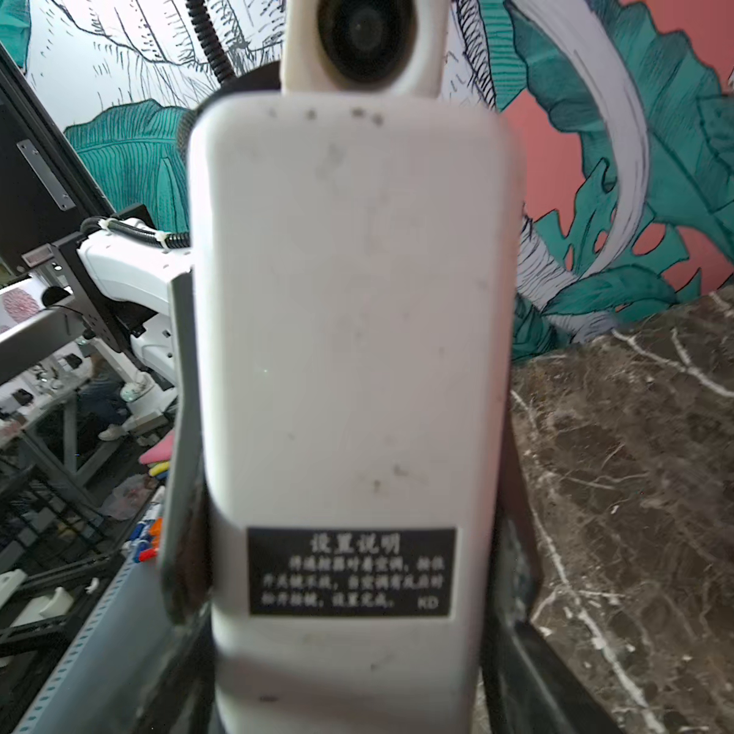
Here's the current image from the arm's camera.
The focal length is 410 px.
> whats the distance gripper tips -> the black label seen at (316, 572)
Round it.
approx 3 cm
